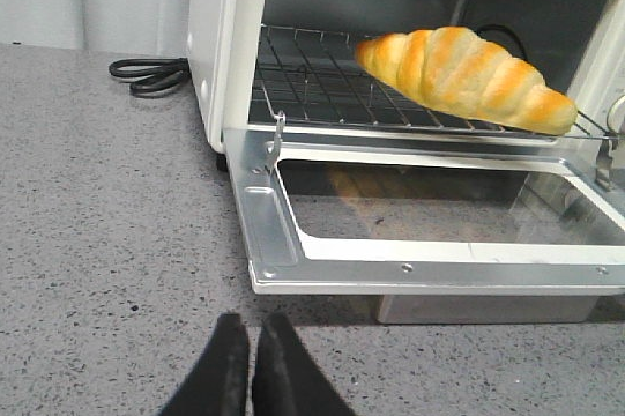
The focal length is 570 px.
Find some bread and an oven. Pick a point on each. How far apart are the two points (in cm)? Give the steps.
Bread: at (459, 74), depth ≈ 37.3 cm
Oven: at (372, 193), depth ≈ 43.1 cm
Difference in the image plane ≈ 9.0 cm
Depth difference = 43.1 − 37.3 = 5.8 cm
Straight-line distance = √(difference in the image plane² + depth difference²) = √(9.0² + 5.8²) = 10.7 cm
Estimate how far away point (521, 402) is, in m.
0.277
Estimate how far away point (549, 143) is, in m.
0.459
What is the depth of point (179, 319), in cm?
29.3
